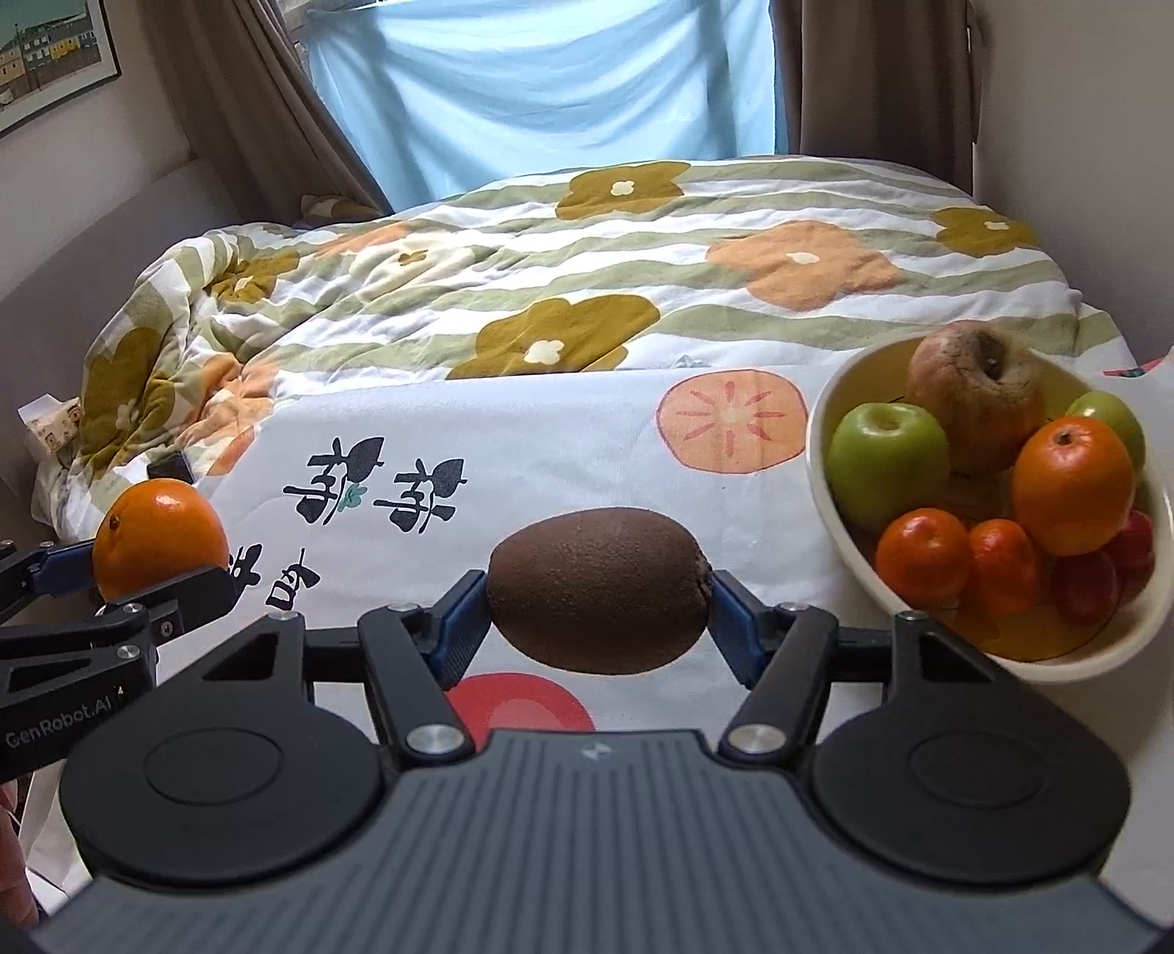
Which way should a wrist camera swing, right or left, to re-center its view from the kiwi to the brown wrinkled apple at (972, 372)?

right

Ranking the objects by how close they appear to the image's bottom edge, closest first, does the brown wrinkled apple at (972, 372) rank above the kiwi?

no

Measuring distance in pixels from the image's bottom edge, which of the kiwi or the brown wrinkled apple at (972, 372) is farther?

the brown wrinkled apple

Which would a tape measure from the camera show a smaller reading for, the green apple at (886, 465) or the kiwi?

the kiwi

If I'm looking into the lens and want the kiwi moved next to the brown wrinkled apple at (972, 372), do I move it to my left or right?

left

